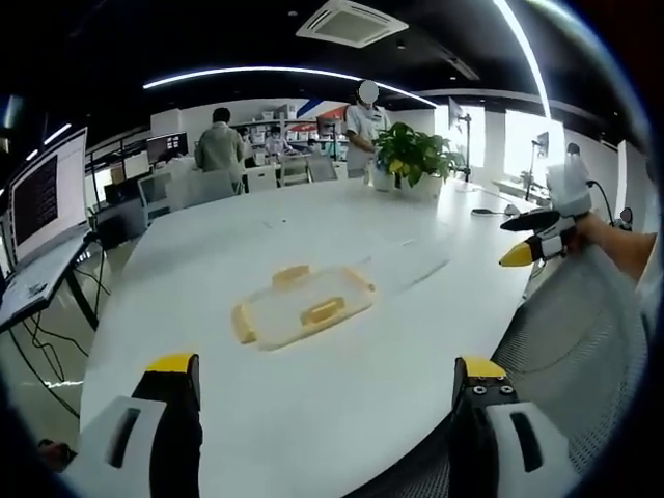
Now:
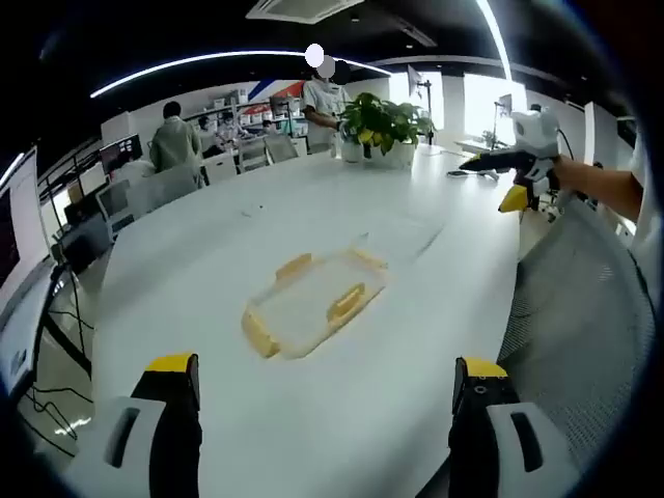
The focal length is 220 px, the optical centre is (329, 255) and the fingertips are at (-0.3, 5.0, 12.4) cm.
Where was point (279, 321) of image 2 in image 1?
[263, 317]
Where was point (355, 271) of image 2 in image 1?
[344, 287]
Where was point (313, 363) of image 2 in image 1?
[280, 357]
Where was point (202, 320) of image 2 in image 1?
[201, 305]
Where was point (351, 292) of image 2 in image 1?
[328, 302]
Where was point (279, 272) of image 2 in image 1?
[275, 277]
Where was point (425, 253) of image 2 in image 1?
[421, 283]
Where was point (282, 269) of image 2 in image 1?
[278, 274]
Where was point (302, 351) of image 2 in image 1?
[275, 345]
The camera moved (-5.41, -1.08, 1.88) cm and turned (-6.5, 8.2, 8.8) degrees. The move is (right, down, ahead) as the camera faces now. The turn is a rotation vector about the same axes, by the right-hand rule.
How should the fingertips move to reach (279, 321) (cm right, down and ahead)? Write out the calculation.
In image 1: (263, 317)
Lens distortion: small
Without the rotation = (263, 317) rotated by (6.5, -8.2, -8.8) degrees = (238, 305)
Disparity in x = 238 - 279 = -41 px
Pixels from centre = 238 - 329 = -91 px
Depth = (focal length * move right - pixels from centre * move ahead) / disparity = (220 * (-5.41) - (-91) * 1.88) / (-41) = (-1190.2 - (-171.08)) / (-41) = -1019.12 / (-41) = 24.9 cm
Right of the camera ≈ -6.0 cm
Down from the camera ≈ 7.8 cm
Offset = (right, down, depth) - fingertips = (-6.0, 7.8, 24.9) - (-0.3, 5.0, 12.4) = (-5.7, 2.8, 12.5) cm
Between the fingers? no
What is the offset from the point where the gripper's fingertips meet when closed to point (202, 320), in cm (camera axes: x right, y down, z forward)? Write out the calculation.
In image 1: (201, 305)
Lens distortion: noticeable, but triangulation still works here
Without the rotation = (201, 305) rotated by (6.5, -8.2, -8.8) degrees = (167, 306)
Disparity in x = 167 - 202 = -35 px
Pixels from centre = 167 - 329 = -162 px
Depth = (focal length * move right - pixels from centre * move ahead) / disparity = (220 * (-5.41) - (-162) * 1.88) / (-35) = (-1190.2 - (-304.56)) / (-35) = -885.64 / (-35) = 25.3 cm
Right of the camera ≈ -17.2 cm
Down from the camera ≈ 8.7 cm
Offset = (right, down, depth) - fingertips = (-17.2, 8.7, 25.3) - (-0.3, 5.0, 12.4) = (-16.9, 3.7, 12.9) cm
Between the fingers? no
